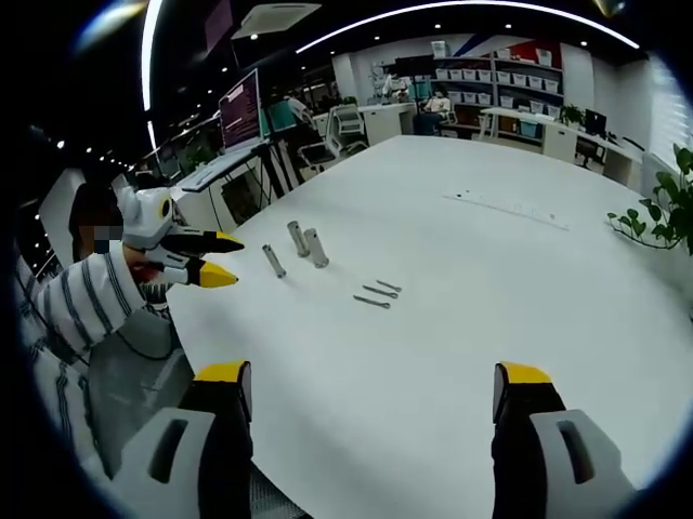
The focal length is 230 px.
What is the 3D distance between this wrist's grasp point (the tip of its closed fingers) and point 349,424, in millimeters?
115

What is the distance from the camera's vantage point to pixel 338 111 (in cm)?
310.5

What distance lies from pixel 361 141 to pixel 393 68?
1.48 m

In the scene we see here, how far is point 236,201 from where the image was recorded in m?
2.21

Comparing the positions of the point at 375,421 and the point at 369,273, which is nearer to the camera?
the point at 375,421

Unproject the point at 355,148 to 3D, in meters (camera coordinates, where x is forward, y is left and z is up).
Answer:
(3.696, 0.090, 2.057)

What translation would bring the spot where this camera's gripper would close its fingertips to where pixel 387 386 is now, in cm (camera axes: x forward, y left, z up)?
(8.7, -2.3, -6.4)

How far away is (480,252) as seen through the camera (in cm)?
32.7

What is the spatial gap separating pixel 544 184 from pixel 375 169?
1.711ft

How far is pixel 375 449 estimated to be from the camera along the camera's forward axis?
0.16 m

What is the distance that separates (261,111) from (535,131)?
15.695 ft

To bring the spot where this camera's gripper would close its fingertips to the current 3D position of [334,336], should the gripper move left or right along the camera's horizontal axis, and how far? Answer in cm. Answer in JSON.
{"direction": "left", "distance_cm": 3.7}

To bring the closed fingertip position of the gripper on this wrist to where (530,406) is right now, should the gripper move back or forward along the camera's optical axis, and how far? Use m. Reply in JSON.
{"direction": "back", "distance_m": 0.072}

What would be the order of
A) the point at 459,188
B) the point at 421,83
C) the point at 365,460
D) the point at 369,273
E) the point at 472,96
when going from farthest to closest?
1. the point at 472,96
2. the point at 421,83
3. the point at 459,188
4. the point at 369,273
5. the point at 365,460

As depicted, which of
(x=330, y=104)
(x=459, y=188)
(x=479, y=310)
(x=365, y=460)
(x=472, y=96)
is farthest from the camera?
(x=330, y=104)

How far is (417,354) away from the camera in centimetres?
23.2

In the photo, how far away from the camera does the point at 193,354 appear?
277 mm

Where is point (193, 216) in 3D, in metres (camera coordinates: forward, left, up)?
(1.593, 1.470, 0.423)

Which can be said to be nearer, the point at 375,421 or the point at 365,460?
the point at 365,460

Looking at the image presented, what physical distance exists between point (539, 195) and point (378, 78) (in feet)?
19.84

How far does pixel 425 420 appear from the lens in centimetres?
17.7

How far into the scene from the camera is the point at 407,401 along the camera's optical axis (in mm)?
195

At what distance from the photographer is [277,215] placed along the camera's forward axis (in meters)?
0.56

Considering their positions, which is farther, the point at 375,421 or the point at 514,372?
the point at 375,421

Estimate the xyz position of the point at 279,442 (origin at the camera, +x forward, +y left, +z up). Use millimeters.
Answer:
(176, 85, -187)

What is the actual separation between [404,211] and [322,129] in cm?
392.2

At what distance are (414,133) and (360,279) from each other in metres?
3.88
